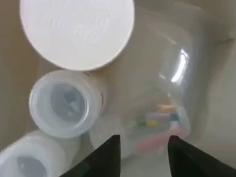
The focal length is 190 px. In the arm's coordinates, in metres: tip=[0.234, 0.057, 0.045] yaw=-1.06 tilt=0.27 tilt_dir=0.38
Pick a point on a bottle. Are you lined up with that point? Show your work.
Bottle: at (153, 114)
Going straight down, the gripper lands at: (137, 128)
Offset right in the picture: about 0.012 m
Offset up in the picture: about 0.012 m
Picture right, in the arm's axes = (cos(yaw), sin(yaw)) = (cos(-1.06), sin(-1.06)) = (0.489, -0.872)
Picture up, in the arm's axes = (-sin(yaw), cos(yaw)) = (0.872, 0.489)
Move = offset right * picture right + offset up * picture up = 0.012 * (0.489, -0.872) + 0.012 * (0.872, 0.489) = (0.016, -0.005) m
Target = tip + move = (0.234, 0.057) + (0.016, -0.005) = (0.250, 0.052) m
Length of the move = sqrt(0.016^2 + (-0.005)^2) = 0.017 m
Lined up (within 0.02 m)? 0.017 < 0.02, so yes
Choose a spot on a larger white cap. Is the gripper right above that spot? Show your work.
Larger white cap: at (77, 30)
Going straight down, the gripper lands at: (137, 128)
Offset right in the picture: about -0.033 m
Offset up in the picture: about 0.055 m
Picture right, in the arm's axes = (cos(yaw), sin(yaw)) = (cos(-1.06), sin(-1.06)) = (0.489, -0.872)
Picture up, in the arm's axes = (-sin(yaw), cos(yaw)) = (0.872, 0.489)
Move = offset right * picture right + offset up * picture up = -0.033 * (0.489, -0.872) + 0.055 * (0.872, 0.489) = (0.032, 0.056) m
Target = tip + move = (0.234, 0.057) + (0.032, 0.056) = (0.266, 0.113) m
Length of the move = sqrt(0.032^2 + 0.056^2) = 0.064 m
Lined up (within 0.02 m)? 0.064 >= 0.02, so no
